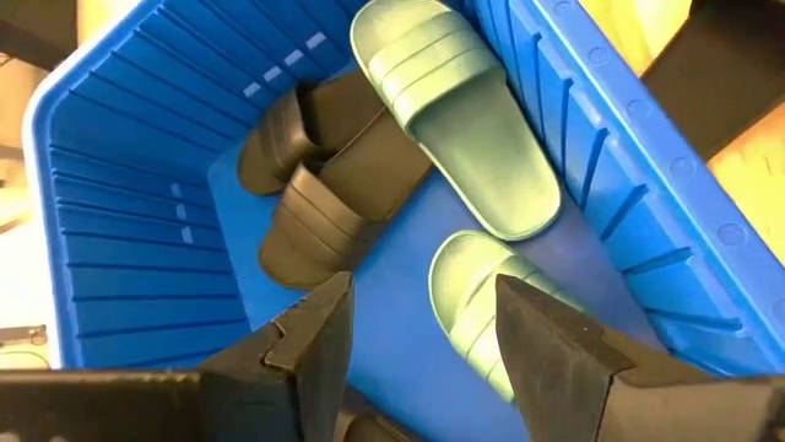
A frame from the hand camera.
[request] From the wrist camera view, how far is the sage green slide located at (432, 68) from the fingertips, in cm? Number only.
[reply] 27.3
